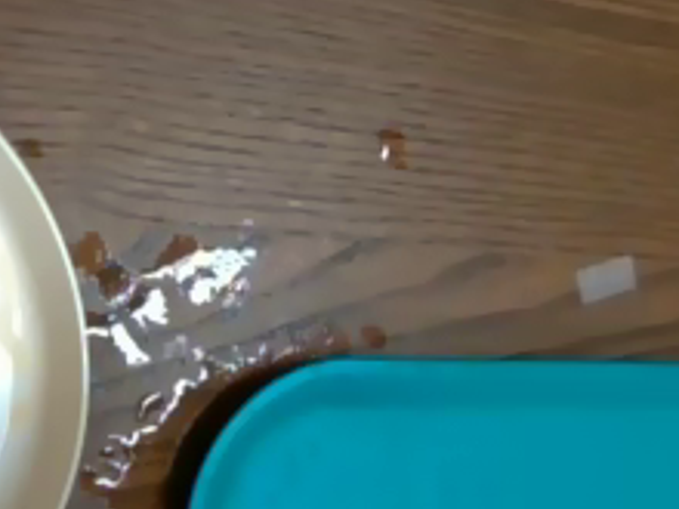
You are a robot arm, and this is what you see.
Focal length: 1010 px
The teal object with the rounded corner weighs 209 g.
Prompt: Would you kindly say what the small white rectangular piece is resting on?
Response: The small white piece is resting on the tabletop.

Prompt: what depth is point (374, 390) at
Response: 31.1 centimetres

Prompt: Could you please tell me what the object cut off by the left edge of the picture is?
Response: It appears to be a round, off-white dish, such as a plate or bowl.

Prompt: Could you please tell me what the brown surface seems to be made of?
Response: Wood, by its grain

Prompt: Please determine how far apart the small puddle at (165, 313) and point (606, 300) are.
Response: 15.8 centimetres

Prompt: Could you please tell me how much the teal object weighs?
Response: 209 g

